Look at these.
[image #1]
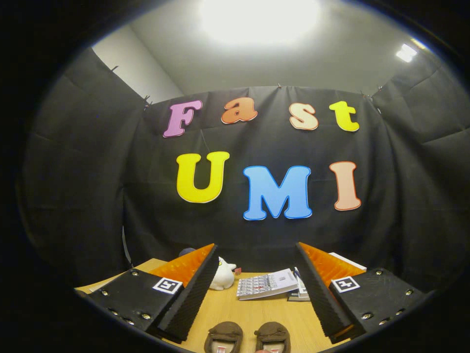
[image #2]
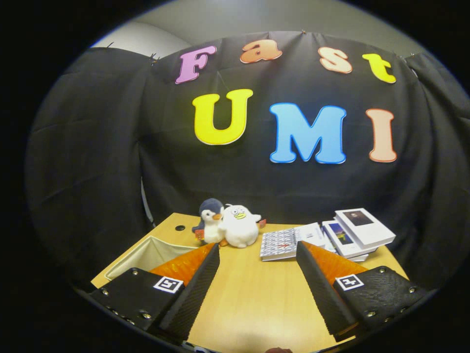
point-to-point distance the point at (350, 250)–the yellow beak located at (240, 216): 444 millimetres.
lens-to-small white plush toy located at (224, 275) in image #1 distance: 550 millimetres.
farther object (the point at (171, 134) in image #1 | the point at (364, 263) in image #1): The point at (171, 134) in image #1.
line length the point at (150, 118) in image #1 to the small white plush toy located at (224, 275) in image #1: 1290 millimetres.
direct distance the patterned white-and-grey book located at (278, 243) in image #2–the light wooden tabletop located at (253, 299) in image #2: 268 millimetres.
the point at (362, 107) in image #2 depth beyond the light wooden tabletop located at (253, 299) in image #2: 162 millimetres.
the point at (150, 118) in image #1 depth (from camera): 1078 millimetres.
